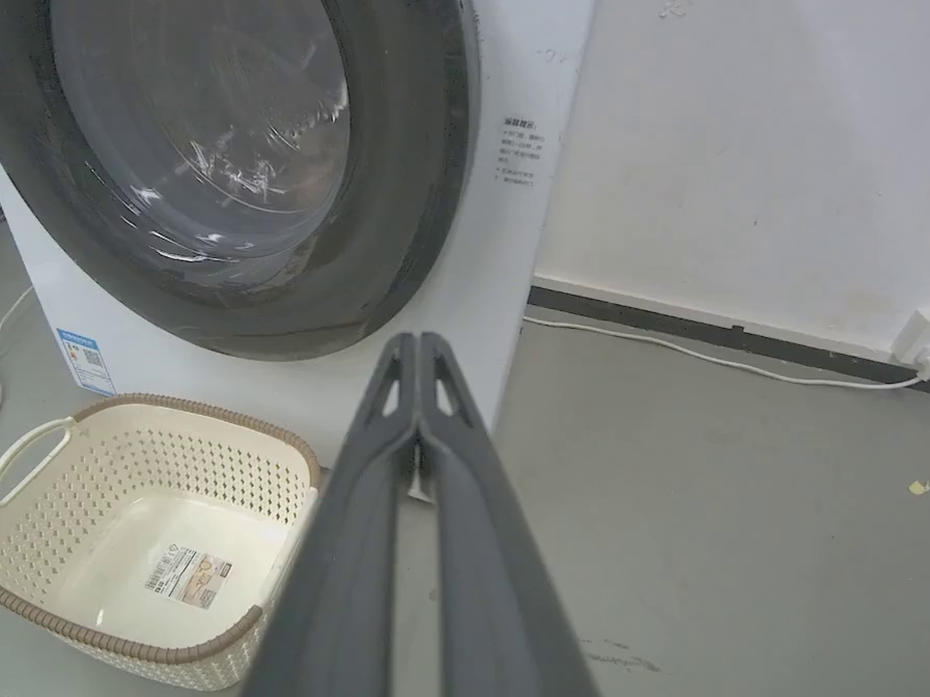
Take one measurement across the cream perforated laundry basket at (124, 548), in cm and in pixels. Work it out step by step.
True span: about 26.1 cm
Opposite edges: (84, 651), (183, 400)
Span in pixels = sqrt((183 - 84)^2 + (651 - 400)^2) = 270 px
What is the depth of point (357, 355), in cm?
52.6
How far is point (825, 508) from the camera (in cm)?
68.2
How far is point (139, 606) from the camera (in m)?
0.532
